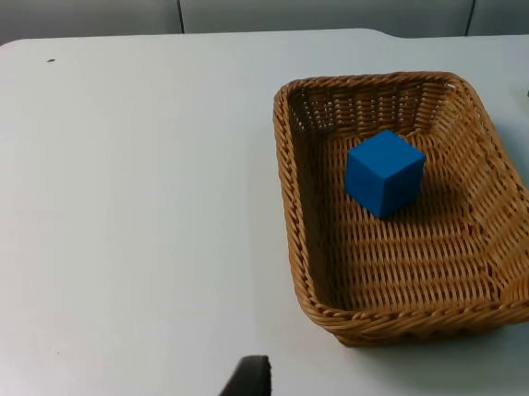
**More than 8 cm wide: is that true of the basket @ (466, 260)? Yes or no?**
yes

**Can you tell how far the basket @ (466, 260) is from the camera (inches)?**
19.3 in, roughly.

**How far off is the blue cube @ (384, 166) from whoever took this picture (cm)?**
Around 49.0 cm.

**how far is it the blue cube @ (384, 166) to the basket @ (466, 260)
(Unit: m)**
I'd say 0.108 m.

